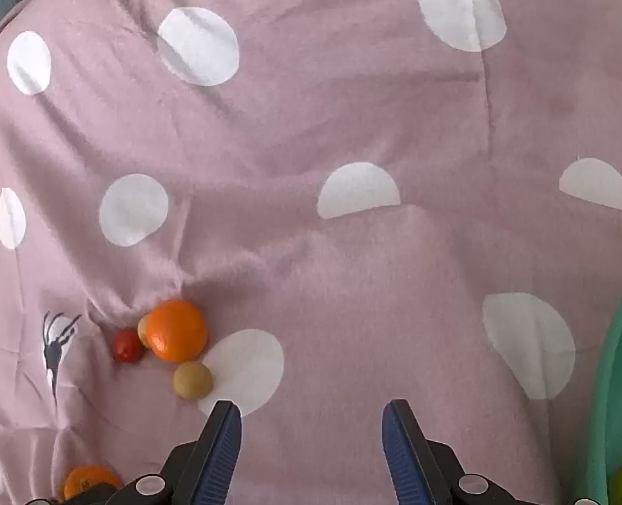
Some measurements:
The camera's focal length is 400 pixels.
### what is the distance from camera to the spot at (575, 250) minus the distance to the spot at (472, 346)
Give it in m. No need to be exact. Just the number.
0.04

### What's the length of the vector from the spot at (577, 391) to the spot at (526, 87)? Give it in m. No need to be exact. Just the number.
0.23

### Could you estimate how far the spot at (479, 157) is from the camera? Give it in m. No need to be exact. Just the number.
0.30

### Looking at this photo, what's the depth of the spot at (435, 135)? Give it in m. No need to be exact. Just the number.
0.30

